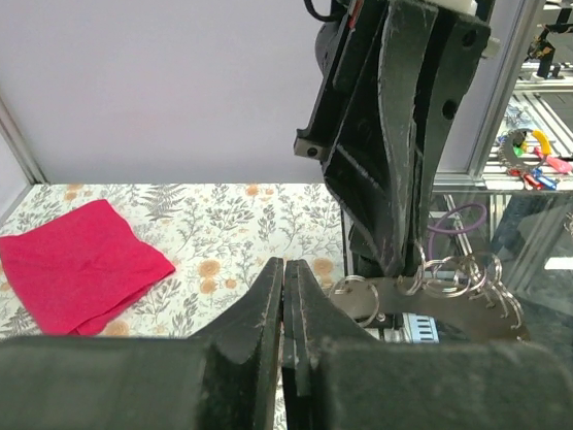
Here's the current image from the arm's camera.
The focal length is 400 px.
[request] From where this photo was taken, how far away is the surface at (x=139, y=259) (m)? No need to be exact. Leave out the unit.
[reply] 0.72
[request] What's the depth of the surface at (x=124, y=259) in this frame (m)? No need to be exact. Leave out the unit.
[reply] 0.72
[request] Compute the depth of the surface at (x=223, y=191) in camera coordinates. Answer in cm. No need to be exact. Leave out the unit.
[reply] 88
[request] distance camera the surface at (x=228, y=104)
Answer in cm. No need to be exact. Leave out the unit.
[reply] 82
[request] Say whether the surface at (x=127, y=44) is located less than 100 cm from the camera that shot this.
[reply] Yes.
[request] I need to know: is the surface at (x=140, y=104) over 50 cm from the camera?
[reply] Yes.
